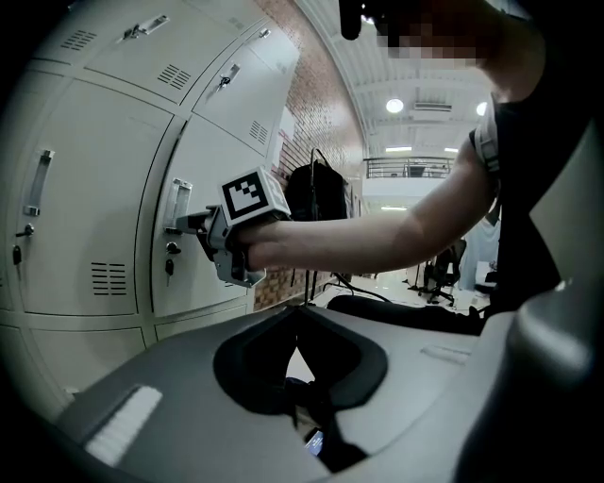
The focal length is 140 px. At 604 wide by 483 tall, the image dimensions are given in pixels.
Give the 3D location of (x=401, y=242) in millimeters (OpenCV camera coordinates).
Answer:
(124, 3, 159)

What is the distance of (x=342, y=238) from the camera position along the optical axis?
0.169 metres

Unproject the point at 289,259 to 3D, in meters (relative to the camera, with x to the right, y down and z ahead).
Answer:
(-0.017, 0.024, 0.173)

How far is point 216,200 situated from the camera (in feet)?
0.929

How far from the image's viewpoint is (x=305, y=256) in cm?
17.1

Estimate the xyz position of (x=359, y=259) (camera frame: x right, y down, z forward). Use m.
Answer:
(0.070, 0.024, 0.169)

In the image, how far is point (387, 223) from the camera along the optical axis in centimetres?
16.9

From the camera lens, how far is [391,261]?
0.166 m

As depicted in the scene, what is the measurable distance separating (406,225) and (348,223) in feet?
0.249

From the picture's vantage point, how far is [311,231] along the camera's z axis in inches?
6.78

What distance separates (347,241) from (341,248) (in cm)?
1.2

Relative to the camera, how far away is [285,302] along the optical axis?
1377 millimetres

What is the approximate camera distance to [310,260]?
0.569 feet

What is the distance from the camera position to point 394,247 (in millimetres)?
161
